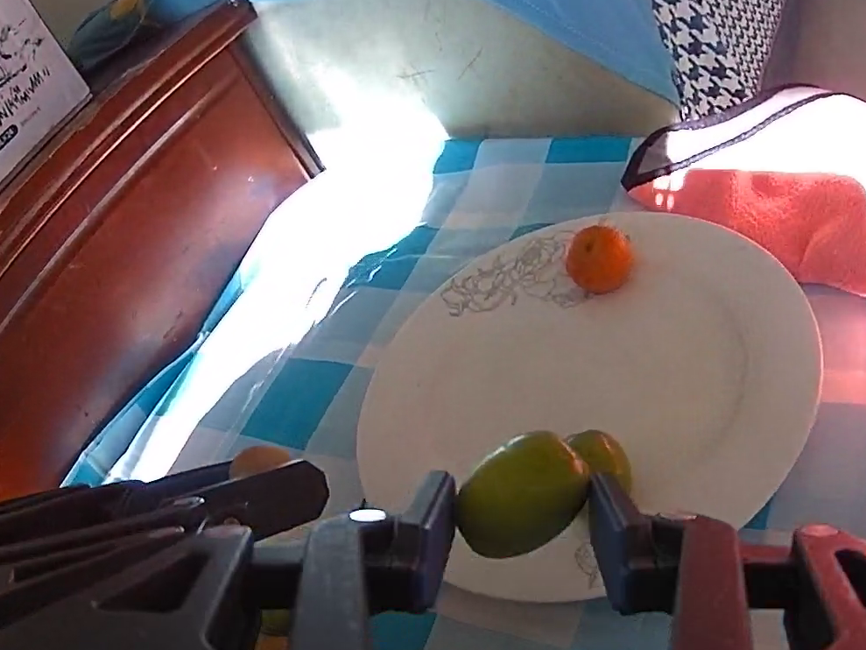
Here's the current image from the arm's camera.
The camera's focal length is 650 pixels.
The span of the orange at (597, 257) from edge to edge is 31 mm.
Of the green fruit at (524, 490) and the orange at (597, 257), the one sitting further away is the orange.
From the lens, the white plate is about 264 mm away.
